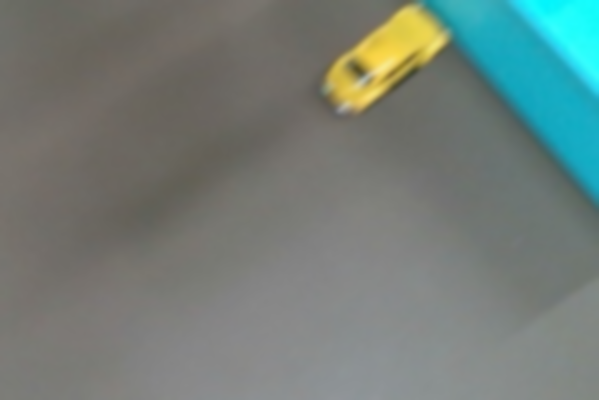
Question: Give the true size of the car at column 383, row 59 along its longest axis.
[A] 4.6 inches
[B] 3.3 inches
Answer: A

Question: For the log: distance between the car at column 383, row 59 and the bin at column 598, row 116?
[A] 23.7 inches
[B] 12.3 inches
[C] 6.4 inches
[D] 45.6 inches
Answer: C

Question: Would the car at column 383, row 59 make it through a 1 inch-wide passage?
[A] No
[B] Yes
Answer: A

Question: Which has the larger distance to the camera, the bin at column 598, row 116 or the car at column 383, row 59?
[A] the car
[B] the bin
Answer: A

